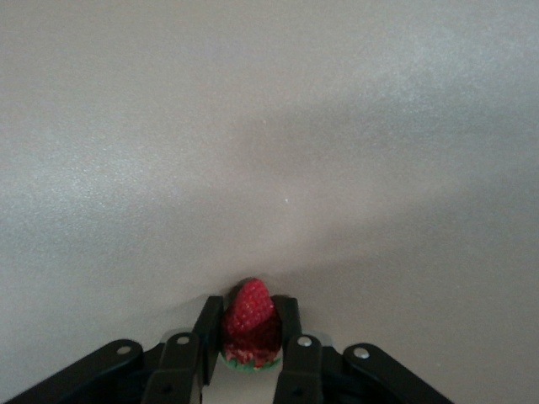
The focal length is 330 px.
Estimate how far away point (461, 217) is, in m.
0.153
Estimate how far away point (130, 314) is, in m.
0.160
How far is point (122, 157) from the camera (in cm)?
14.9
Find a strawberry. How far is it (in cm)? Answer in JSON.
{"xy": [251, 321], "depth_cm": 14.3}
